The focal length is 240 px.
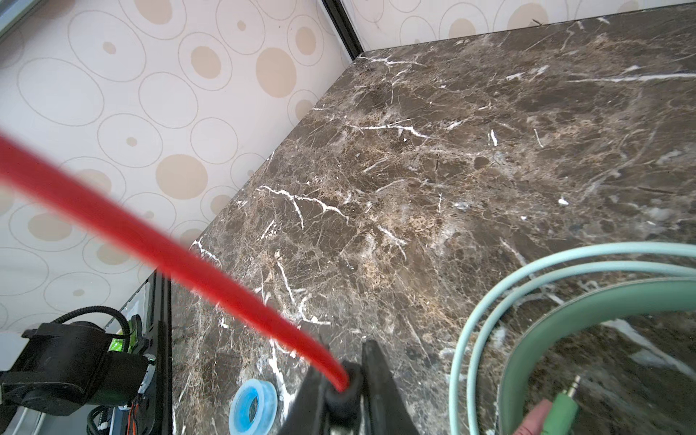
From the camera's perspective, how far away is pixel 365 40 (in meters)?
0.66

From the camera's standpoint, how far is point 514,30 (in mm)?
360

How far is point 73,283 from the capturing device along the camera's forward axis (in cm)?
54.7

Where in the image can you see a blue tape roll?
[253, 407]

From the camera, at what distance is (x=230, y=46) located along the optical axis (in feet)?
1.81

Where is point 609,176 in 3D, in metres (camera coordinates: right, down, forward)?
(0.214, -0.029, 0.199)

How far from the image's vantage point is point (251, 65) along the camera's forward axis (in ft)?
1.93

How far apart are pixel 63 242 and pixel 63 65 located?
328mm

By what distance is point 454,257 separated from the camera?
23.2 centimetres

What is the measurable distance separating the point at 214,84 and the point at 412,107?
45.8 cm

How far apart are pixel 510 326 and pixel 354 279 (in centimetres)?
15.1

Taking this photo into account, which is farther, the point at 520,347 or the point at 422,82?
the point at 422,82

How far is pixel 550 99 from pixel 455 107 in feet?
0.34

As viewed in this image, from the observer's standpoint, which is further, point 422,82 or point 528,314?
point 422,82

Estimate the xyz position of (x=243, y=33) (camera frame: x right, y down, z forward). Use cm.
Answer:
(-23.7, -38.7, 55.6)

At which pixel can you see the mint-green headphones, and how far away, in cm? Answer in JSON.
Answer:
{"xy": [603, 301], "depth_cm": 13.1}

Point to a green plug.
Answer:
(561,410)

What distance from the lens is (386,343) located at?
0.23 m

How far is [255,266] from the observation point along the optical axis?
0.40 metres

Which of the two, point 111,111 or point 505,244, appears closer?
point 505,244
